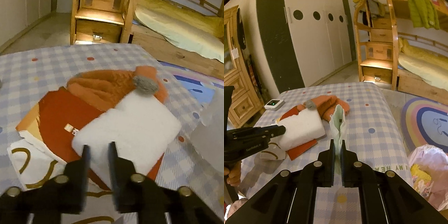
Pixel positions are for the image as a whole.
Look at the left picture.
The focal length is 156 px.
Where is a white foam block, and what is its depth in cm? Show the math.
Position in the image: (129, 126)
Opposite edges: (105, 112), (154, 165)
Span in pixels = √((154 − 105)² + (165 − 112)²) = 72 px
True span ≈ 6.6 cm
Depth = focal length × true span / span in pixels = 156 × 6.6 / 72 = 14.3 cm
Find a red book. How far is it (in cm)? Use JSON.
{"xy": [61, 123], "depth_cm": 16.3}
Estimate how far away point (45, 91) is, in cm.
22.2
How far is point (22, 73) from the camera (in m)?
0.247
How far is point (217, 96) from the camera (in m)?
0.131
